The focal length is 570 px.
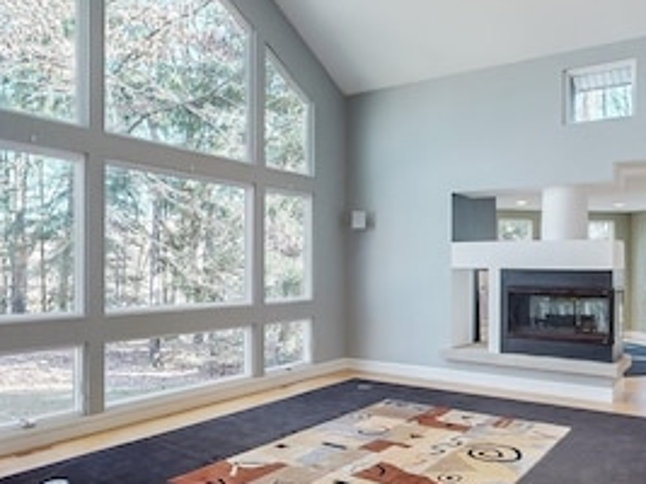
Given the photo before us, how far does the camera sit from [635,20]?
5308 mm

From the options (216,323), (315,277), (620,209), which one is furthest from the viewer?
(620,209)

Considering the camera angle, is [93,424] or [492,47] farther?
[492,47]

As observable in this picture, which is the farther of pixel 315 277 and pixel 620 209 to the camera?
pixel 620 209

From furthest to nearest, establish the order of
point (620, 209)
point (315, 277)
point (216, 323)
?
point (620, 209) > point (315, 277) > point (216, 323)

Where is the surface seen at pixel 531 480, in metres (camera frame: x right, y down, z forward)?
(1.31, 1.49, 3.43)

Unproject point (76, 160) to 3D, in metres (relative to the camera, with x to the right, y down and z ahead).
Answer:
(-2.00, -0.65, 4.73)

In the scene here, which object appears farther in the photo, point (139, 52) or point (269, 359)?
point (269, 359)

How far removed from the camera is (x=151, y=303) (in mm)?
5247

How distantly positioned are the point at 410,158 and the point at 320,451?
4.01 metres

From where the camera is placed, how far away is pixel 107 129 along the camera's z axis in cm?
491

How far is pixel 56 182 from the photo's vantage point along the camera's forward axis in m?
4.63

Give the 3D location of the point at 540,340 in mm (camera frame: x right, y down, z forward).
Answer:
(2358, 1068, 5993)

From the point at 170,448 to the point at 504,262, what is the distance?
3945 millimetres

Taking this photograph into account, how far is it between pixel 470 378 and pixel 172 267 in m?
3.48

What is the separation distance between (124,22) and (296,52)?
225cm

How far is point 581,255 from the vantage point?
572 centimetres

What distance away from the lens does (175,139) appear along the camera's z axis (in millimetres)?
5495

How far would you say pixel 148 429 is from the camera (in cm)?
466

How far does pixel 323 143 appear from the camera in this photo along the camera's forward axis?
713cm

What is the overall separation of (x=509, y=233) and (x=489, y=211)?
116 inches

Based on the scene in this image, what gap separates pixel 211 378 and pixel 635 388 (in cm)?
454

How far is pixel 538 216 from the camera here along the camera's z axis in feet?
32.5
